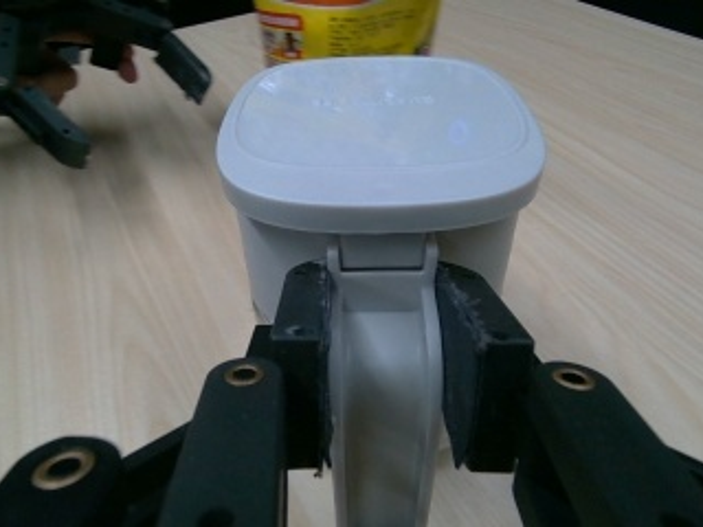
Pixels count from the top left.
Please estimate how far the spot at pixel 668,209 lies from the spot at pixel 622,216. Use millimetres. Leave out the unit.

28

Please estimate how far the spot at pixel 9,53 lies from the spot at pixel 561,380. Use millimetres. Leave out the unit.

278

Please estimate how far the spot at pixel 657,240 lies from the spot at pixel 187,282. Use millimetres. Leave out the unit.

245

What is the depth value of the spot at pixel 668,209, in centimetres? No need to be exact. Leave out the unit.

27

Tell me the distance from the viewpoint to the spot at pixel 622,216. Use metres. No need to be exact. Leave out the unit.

0.27

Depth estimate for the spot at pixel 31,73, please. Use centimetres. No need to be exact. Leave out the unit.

28

